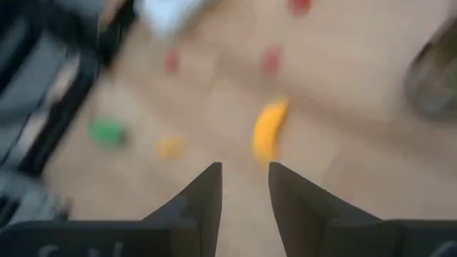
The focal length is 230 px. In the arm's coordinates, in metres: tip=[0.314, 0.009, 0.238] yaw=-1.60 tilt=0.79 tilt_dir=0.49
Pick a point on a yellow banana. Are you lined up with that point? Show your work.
Yellow banana: at (268, 122)
Going straight down, the gripper lands at: (315, 190)
Error right in the image: about -0.054 m
Error up in the image: about 0.099 m
Image right, in the arm's axes = (cos(yaw), sin(yaw)) = (cos(-1.60), sin(-1.60)) = (-0.029, -1.000)
Image up, in the arm's axes = (-sin(yaw), cos(yaw)) = (1.000, -0.029)
Move = error right * image right + error up * image up = -0.054 * (-0.029, -1.000) + 0.099 * (1.000, -0.029) = (0.101, 0.051) m
Target = tip + move = (0.314, 0.009) + (0.101, 0.051) = (0.415, 0.060) m
Length of the move = sqrt(0.101^2 + 0.051^2) = 0.113 m
Lined up (within 0.02 m)? 0.113 >= 0.02, so no
